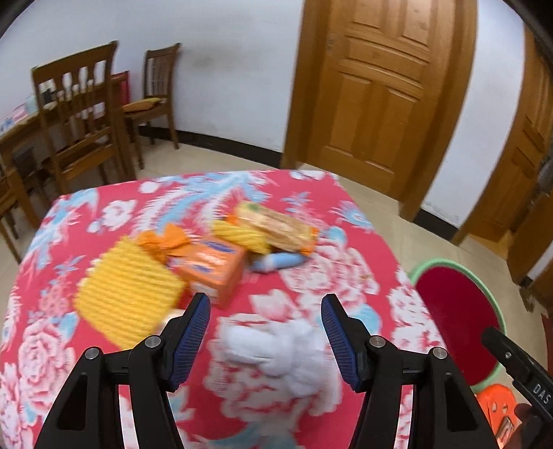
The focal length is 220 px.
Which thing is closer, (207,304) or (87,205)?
(207,304)

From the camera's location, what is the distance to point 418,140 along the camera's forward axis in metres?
1.185

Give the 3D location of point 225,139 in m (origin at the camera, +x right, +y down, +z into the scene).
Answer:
(-0.388, -0.656, 1.605)

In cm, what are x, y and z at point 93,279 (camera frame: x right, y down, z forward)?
(-15.1, 4.3, 13.6)

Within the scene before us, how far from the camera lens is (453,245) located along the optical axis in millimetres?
1209

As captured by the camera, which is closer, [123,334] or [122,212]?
[123,334]

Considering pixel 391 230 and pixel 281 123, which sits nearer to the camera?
pixel 391 230

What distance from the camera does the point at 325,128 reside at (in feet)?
4.750

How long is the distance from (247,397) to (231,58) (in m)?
1.661

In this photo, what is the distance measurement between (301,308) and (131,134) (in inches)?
65.66

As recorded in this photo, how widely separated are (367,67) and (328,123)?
49.9 cm

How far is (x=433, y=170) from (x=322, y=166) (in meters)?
0.813

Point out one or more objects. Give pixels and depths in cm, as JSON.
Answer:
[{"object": "red floral cloth", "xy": [345, 281], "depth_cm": 24.3}, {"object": "flat yellow ridged packet", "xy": [127, 292], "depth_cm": 14.4}, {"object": "crinkled orange wrapper", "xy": [163, 241], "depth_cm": 23.4}, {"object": "glossy biscuit pack", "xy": [276, 227], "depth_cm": 23.0}, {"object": "boxy orange carton", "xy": [214, 270], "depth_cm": 18.0}]

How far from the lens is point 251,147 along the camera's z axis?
5.119ft

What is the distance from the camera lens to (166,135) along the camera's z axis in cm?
176.4

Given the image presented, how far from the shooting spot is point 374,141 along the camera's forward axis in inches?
52.91

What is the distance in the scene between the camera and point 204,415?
12.2 centimetres

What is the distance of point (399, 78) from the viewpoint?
1015 millimetres
